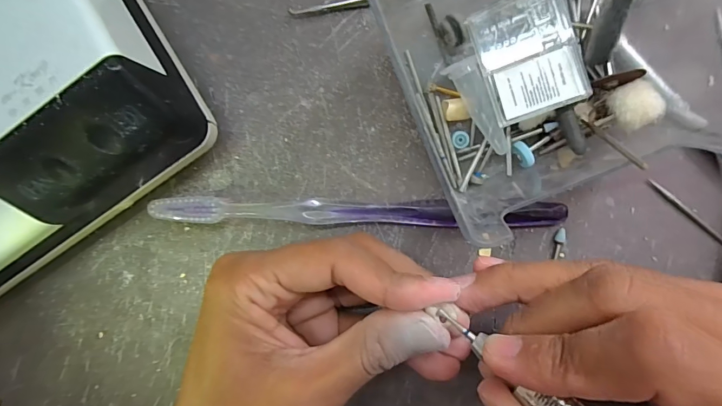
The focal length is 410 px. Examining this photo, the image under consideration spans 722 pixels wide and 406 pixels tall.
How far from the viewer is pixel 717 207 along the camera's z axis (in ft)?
0.57

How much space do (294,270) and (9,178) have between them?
0.11 m

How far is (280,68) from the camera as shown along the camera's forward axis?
0.20 metres

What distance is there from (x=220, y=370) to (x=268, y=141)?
0.11 m

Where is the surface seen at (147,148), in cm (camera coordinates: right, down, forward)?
(-8.3, -2.1, 15.9)

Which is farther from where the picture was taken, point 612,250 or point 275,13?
point 275,13

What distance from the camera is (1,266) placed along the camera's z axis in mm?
175

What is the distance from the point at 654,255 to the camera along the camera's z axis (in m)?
0.18

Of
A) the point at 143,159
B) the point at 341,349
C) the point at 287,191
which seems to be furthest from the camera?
the point at 287,191

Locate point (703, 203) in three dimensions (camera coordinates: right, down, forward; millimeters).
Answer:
(147, 0, 174)

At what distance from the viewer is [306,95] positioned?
20.0 cm

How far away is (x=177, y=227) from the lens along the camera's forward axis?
0.21m

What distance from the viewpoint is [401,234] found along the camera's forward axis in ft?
0.63

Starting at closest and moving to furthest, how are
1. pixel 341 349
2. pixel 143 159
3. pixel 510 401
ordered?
pixel 510 401 < pixel 341 349 < pixel 143 159

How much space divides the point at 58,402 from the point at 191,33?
0.21 metres

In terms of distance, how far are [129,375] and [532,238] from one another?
21.5 centimetres

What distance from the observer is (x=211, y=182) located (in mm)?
206

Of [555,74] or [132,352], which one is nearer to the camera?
[555,74]

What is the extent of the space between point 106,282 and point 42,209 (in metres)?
0.07

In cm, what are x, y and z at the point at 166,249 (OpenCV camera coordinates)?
(-10.1, 2.4, 21.0)

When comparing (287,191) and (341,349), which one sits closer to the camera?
(341,349)

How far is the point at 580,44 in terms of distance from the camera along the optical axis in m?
0.15

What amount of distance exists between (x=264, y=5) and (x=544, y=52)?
0.13 meters
